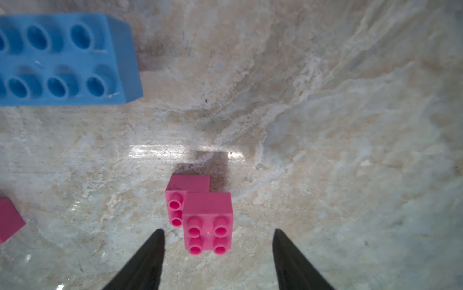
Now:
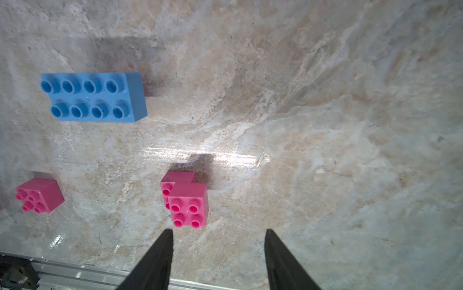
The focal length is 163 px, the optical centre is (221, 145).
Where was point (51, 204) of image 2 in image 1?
[6, 230]
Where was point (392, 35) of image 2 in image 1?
out of view
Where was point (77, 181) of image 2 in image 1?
[41, 197]
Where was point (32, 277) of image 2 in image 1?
out of view
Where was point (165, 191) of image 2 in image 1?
[173, 204]
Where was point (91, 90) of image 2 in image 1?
[42, 45]
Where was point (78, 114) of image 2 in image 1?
[23, 93]
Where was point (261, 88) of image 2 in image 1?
[305, 55]
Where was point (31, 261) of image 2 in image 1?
out of view
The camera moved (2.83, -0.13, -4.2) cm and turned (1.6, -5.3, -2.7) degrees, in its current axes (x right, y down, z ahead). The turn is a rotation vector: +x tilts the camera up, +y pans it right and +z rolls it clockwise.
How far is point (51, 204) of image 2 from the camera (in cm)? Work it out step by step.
Same point in image 1: (6, 230)
Lens distortion: small, but non-square pixels can throw off triangulation
Estimated depth ≈ 19.7 cm
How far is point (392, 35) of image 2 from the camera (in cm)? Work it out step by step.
Same point in image 1: out of view, so can't triangulate
Estimated depth ≈ 11.5 cm
